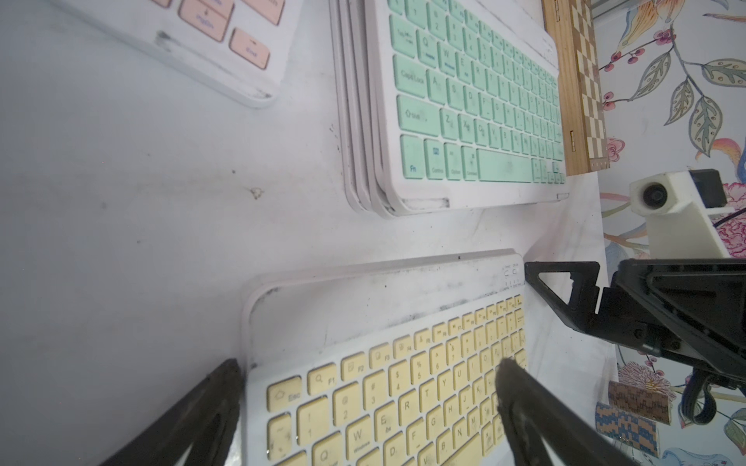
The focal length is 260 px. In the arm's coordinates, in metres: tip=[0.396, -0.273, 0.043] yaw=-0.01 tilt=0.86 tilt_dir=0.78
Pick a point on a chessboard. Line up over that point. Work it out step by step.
Chessboard: pixel (568, 20)
Where the gripper would land: (333, 354)
Offset right in the image ≈ 0.322 m
Offset up in the image ≈ 0.313 m
Image right, in the arm's axes = (cos(yaw), sin(yaw)) = (cos(-0.01), sin(-0.01)) = (1.000, -0.010)
Image up, in the arm's axes = (-sin(yaw), cos(yaw)) = (0.010, 1.000)
Move = offset right × image right + offset up × image up = 0.322 × (1.000, -0.010) + 0.313 × (0.010, 1.000) = (0.325, 0.310) m
New position = tip + move = (0.396, -0.273) + (0.325, 0.310) = (0.721, 0.037) m
Distance to move = √(0.325² + 0.310²) = 0.449 m
Lined up already (within 0.02 m)? 0.449 ≥ 0.02, so no
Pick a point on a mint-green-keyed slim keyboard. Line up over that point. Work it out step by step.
Mint-green-keyed slim keyboard: pixel (459, 86)
Where the gripper would land: (333, 354)
Offset right in the image ≈ 0.065 m
Offset up in the image ≈ 0.129 m
Image right, in the arm's axes = (cos(yaw), sin(yaw)) = (cos(-0.01), sin(-0.01)) = (1.000, -0.010)
Image up, in the arm's axes = (-sin(yaw), cos(yaw)) = (0.010, 1.000)
Move = offset right × image right + offset up × image up = 0.065 × (1.000, -0.010) + 0.129 × (0.010, 1.000) = (0.066, 0.128) m
New position = tip + move = (0.396, -0.273) + (0.066, 0.128) = (0.462, -0.145) m
Distance to move = √(0.066² + 0.128²) = 0.144 m
Lined up already (within 0.02 m)? 0.144 ≥ 0.02, so no
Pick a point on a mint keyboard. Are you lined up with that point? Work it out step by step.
Mint keyboard: pixel (480, 98)
Where the gripper would land: (333, 354)
Offset right in the image ≈ 0.088 m
Offset up in the image ≈ 0.131 m
Image right, in the arm's axes = (cos(yaw), sin(yaw)) = (cos(-0.01), sin(-0.01)) = (1.000, -0.010)
Image up, in the arm's axes = (-sin(yaw), cos(yaw)) = (0.010, 1.000)
Move = offset right × image right + offset up × image up = 0.088 × (1.000, -0.010) + 0.131 × (0.010, 1.000) = (0.089, 0.130) m
New position = tip + move = (0.396, -0.273) + (0.089, 0.130) = (0.485, -0.143) m
Distance to move = √(0.089² + 0.130²) = 0.158 m
Lined up (within 0.02 m)? 0.158 ≥ 0.02, so no
